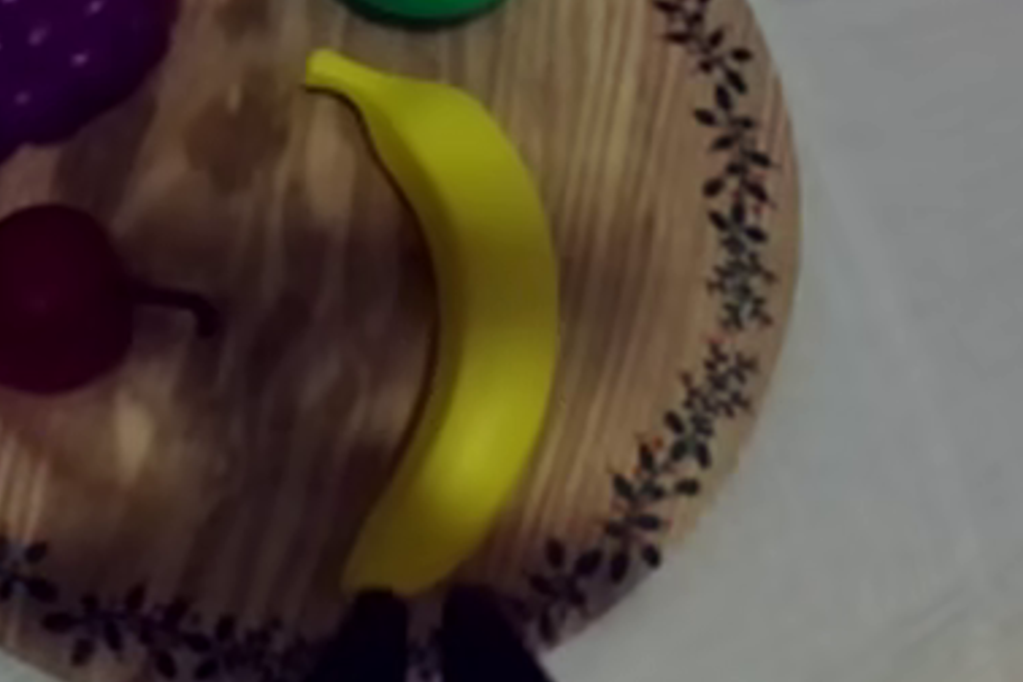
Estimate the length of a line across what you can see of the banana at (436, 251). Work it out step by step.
Actual size ≈ 12.4 cm
Edges: (424, 82), (460, 560)
Size in pixels = √((460 − 424)² + (560 − 82)²) = 479 px
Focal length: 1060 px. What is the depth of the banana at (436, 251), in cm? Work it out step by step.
Depth = focal length × actual size ÷ size in pixels = 1060 × 12.4 ÷ 479 = 27.4 cm
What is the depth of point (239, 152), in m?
0.28
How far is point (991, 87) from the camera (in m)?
0.34
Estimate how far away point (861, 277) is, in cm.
32.4
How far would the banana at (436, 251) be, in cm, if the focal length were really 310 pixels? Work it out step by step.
Depth = focal length × actual size ÷ size in pixels = 310 × 12.4 ÷ 479 = 8.0 cm
